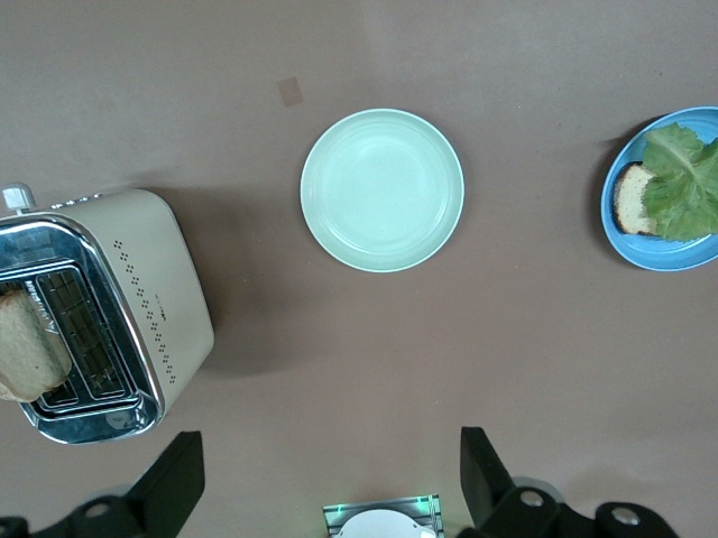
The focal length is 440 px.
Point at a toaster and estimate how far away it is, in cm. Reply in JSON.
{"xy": [103, 262], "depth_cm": 40.5}
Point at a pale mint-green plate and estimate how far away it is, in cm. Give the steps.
Location: (383, 178)
Endpoints: (301, 190), (463, 190)
Span in pixels = 463 - 301 = 162 px
Real span ≈ 20.0 cm
Distance = focal length · real span / span in pixels = 440 · 20.0 / 162 = 54.3 cm
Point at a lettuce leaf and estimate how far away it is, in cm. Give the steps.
Location: (681, 195)
Endpoints: (680, 127), (680, 240)
Span in pixels = 240 - 127 = 113 px
Real span ≈ 13.7 cm
Distance = focal length · real span / span in pixels = 440 · 13.7 / 113 = 53.3 cm
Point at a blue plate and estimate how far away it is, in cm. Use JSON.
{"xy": [652, 252], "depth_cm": 55.9}
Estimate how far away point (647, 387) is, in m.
0.637
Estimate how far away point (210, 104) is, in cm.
52.2
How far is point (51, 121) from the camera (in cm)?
53.3
